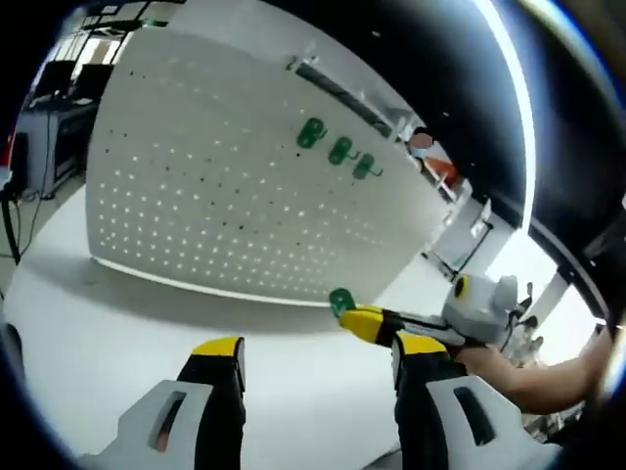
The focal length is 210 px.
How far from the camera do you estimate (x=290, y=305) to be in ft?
1.440

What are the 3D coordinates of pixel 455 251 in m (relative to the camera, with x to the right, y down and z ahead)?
(3.420, 0.284, 4.290)

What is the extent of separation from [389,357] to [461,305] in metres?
0.370

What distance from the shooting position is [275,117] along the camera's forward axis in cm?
21.7

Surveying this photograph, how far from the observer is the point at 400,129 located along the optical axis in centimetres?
229.1

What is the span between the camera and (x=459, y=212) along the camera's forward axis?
4465mm

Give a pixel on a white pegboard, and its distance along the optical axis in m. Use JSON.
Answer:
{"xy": [215, 186], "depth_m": 0.243}

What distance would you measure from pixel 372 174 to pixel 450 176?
15.087 feet

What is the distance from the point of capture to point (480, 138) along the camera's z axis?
7.304 feet

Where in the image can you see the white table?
(89, 324)

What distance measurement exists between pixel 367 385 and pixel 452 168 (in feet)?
15.497

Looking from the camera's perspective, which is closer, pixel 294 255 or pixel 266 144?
pixel 266 144

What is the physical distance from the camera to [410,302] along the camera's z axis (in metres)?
0.795

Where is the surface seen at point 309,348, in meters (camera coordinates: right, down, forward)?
(-0.013, 0.210, 0.365)

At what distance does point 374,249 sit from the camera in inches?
17.18

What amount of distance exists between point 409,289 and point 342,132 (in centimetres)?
86.2

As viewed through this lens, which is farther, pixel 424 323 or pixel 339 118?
pixel 339 118

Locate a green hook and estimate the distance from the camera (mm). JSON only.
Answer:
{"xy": [341, 302], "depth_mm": 203}

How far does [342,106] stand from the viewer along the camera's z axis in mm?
234

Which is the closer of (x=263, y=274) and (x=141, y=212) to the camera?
(x=141, y=212)
